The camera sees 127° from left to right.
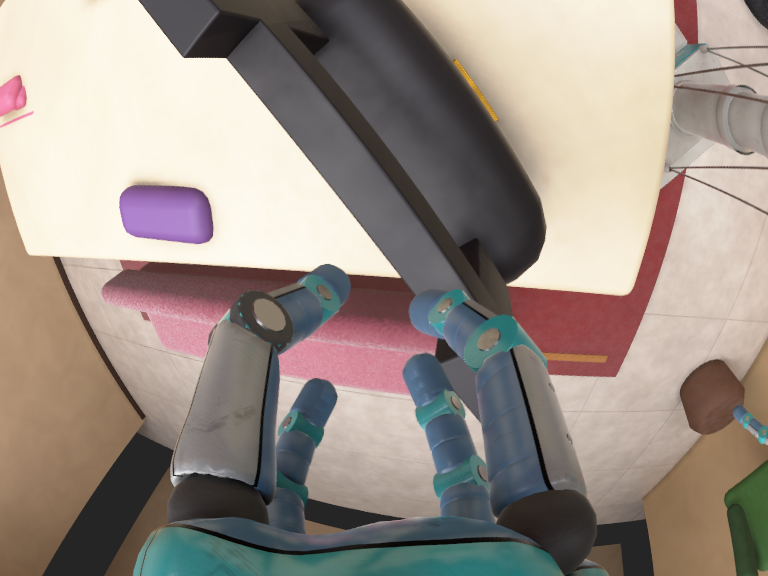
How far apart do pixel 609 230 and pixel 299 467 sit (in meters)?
0.475

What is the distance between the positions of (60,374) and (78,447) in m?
0.764

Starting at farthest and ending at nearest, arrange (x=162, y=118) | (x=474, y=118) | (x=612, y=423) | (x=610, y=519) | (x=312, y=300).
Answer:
(x=610, y=519), (x=612, y=423), (x=162, y=118), (x=474, y=118), (x=312, y=300)

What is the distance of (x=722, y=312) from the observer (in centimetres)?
115.6

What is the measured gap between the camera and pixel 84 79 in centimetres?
42.4

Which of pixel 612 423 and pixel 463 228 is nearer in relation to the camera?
pixel 463 228

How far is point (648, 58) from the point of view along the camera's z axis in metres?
0.273

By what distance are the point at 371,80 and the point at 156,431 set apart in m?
4.474

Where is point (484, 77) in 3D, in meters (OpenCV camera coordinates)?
(0.119, -0.250, 0.348)

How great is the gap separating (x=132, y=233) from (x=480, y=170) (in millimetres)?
627

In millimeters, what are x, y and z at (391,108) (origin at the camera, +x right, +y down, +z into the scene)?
(6, -138, 242)

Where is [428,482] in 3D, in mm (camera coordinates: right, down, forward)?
(341, 1491, 2361)

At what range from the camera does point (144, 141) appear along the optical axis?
0.479 m

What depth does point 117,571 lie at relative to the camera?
95.69 inches

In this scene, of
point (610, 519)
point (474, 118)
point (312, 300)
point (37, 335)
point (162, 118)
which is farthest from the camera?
point (610, 519)

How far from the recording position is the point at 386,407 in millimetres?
1947

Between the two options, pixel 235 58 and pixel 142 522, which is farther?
pixel 142 522

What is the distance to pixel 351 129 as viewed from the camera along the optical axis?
159 millimetres

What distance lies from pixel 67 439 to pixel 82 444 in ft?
0.651

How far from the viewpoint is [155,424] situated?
314.9 cm

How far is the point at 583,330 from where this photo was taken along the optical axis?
138.6cm

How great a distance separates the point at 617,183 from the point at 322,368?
1.003 metres

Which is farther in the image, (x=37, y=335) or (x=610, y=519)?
(x=610, y=519)
